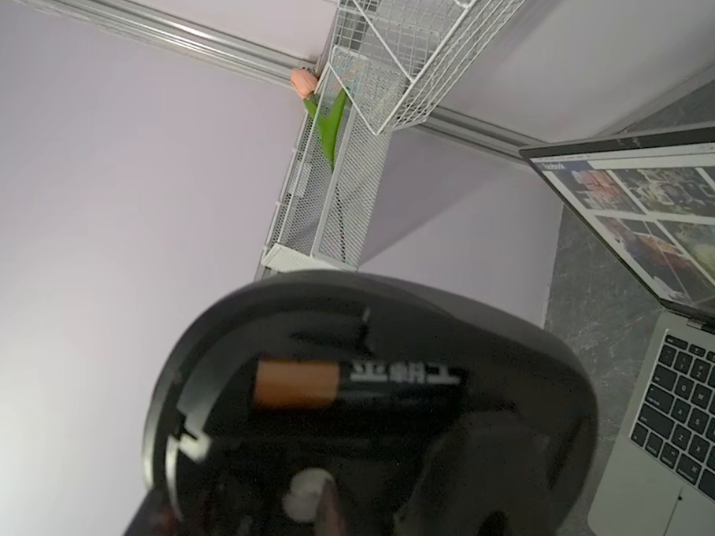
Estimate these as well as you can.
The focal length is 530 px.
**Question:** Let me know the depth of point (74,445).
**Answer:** roughly 68.5 cm

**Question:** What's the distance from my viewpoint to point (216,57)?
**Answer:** roughly 80.7 cm

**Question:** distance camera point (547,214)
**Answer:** roughly 88.4 cm

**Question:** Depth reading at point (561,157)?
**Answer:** roughly 49.4 cm

